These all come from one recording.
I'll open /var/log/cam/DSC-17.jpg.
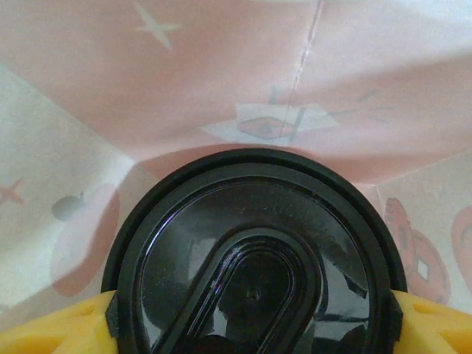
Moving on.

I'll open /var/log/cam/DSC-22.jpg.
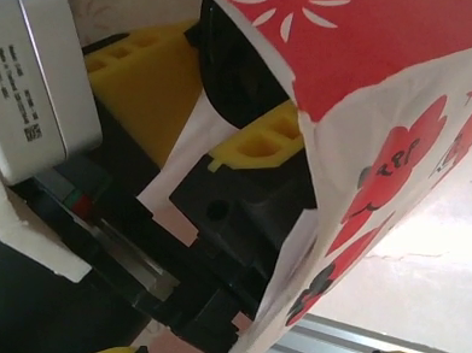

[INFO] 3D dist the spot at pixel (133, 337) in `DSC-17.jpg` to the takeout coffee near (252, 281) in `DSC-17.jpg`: 32 mm
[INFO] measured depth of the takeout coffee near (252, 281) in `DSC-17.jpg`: 88 mm
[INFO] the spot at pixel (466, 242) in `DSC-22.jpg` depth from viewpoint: 317 mm
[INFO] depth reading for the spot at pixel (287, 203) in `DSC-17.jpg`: 94 mm
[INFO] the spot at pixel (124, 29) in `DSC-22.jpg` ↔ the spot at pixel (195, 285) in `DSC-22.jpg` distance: 128 mm
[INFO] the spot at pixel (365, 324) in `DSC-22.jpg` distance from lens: 396 mm
